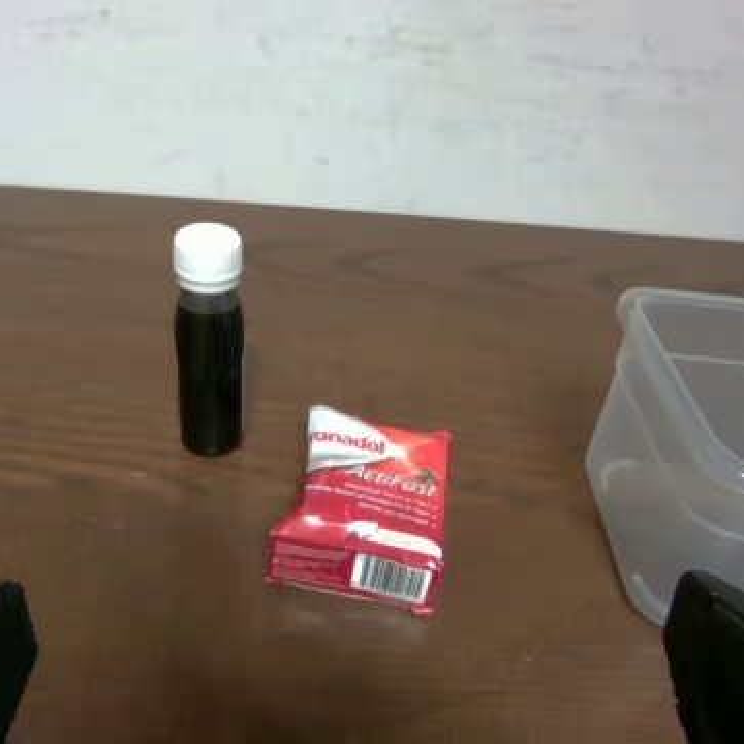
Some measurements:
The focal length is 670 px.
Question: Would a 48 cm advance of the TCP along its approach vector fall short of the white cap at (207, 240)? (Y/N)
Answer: N

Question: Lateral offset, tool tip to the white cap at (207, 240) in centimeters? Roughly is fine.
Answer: left by 5 cm

